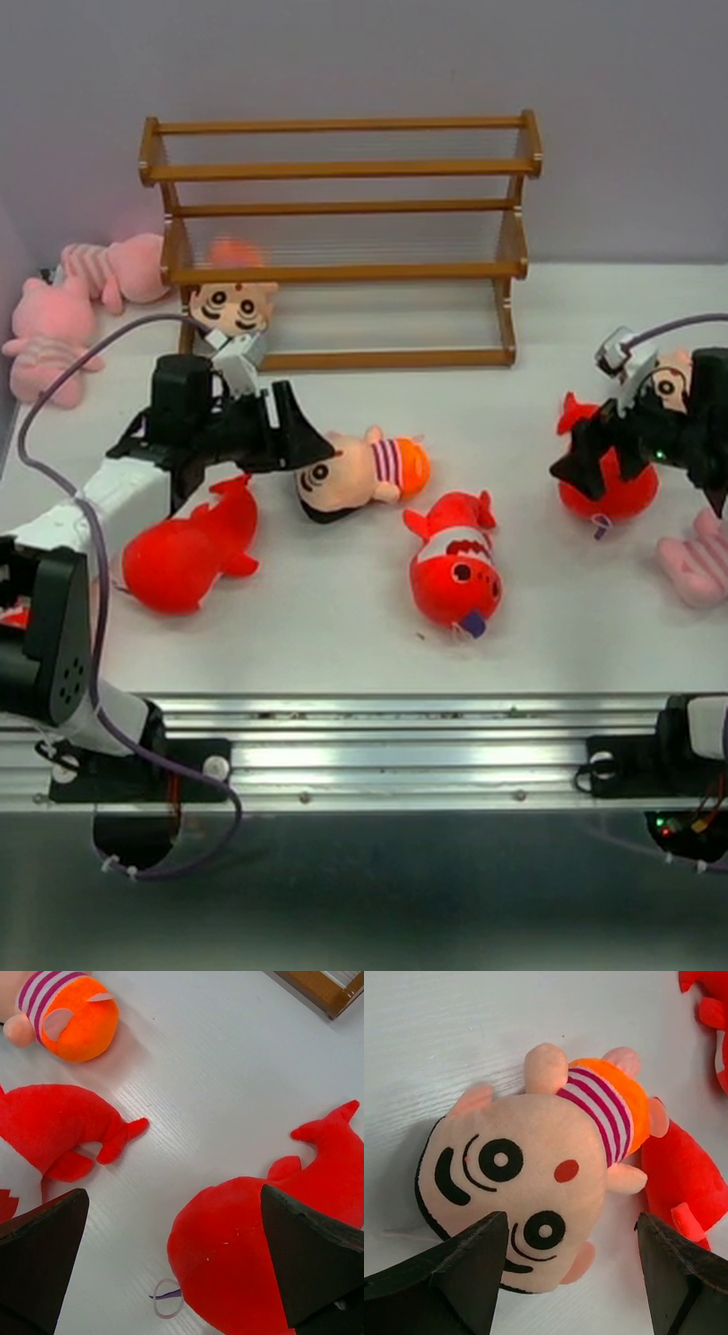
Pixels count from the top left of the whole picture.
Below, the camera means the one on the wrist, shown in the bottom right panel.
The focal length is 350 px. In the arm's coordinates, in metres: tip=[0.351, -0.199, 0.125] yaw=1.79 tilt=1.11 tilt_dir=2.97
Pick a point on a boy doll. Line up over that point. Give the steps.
Boy doll: pixel (521, 1183)
Where the gripper would land: (538, 1216)
Offset right in the picture ≈ -0.009 m
Offset up in the picture ≈ 0.016 m
Picture right, in the arm's axes = (cos(yaw), sin(yaw)) = (cos(1.79), sin(1.79)) = (-0.217, 0.976)
Picture up, in the arm's axes = (-sin(yaw), cos(yaw)) = (-0.976, -0.217)
Move = offset right × picture right + offset up × picture up = -0.009 × (-0.217, 0.976) + 0.016 × (-0.976, -0.217) = (-0.014, -0.012) m
Target = tip + move = (0.351, -0.199) + (-0.014, -0.012) = (0.337, -0.211) m
Length of the move = √((-0.014)² + (-0.012)²) = 0.018 m
Lined up before moving (within 0.02 m)? 0.018 < 0.02, so yes
